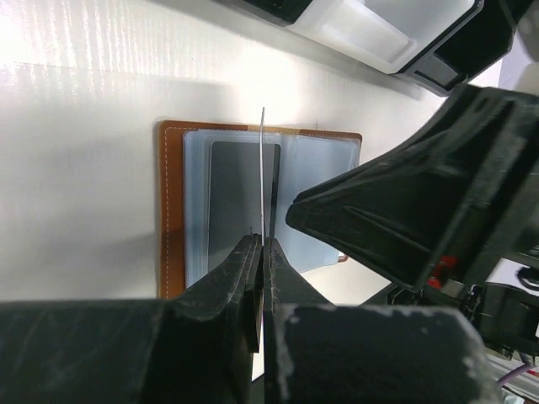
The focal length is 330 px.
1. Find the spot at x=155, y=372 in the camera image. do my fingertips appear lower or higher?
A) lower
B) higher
B
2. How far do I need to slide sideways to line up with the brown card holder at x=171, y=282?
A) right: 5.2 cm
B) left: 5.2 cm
B
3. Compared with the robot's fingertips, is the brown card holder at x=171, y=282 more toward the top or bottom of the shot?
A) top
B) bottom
B
